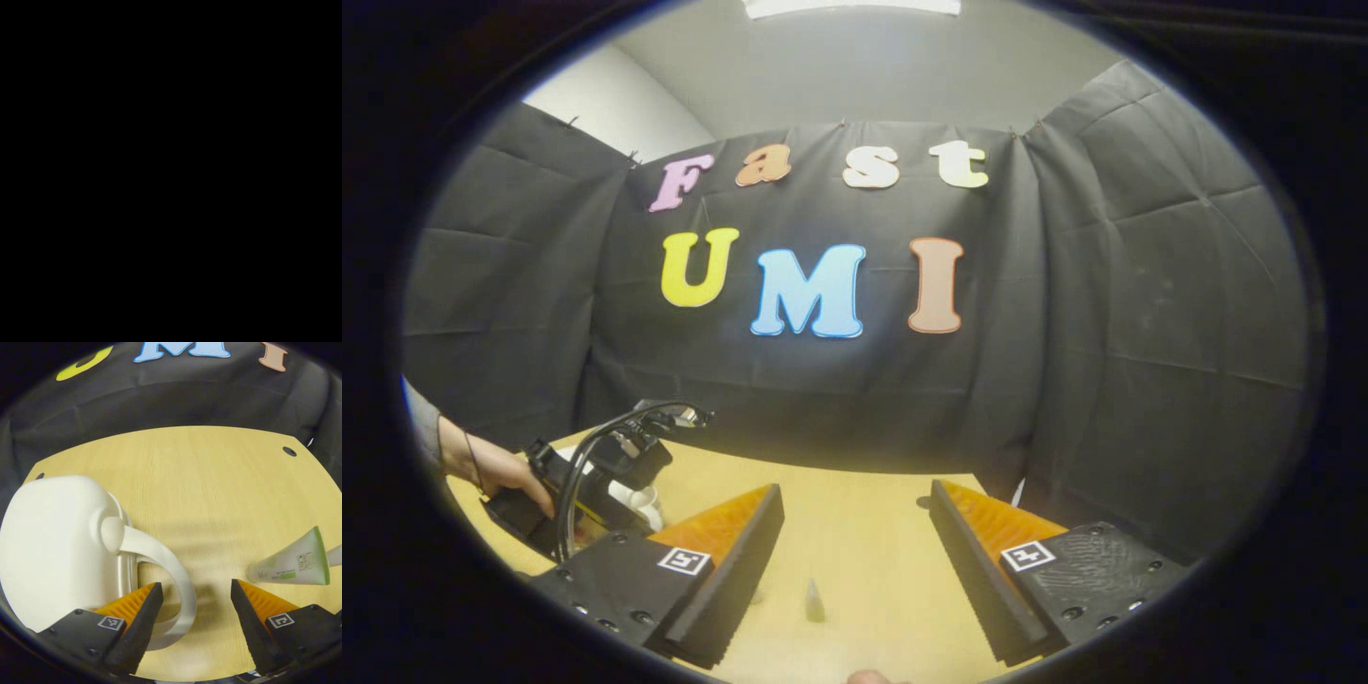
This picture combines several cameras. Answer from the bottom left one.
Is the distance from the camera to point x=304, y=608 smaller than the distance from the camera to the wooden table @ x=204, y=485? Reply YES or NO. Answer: YES
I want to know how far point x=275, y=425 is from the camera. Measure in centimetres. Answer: Roughly 55.9 centimetres.
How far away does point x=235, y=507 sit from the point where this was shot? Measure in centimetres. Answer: Somewhere near 29.2 centimetres.
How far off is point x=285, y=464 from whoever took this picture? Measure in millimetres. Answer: Roughly 364 millimetres.
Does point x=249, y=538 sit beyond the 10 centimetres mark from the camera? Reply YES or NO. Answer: YES
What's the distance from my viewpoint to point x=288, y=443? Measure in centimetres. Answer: Close to 44.3 centimetres.
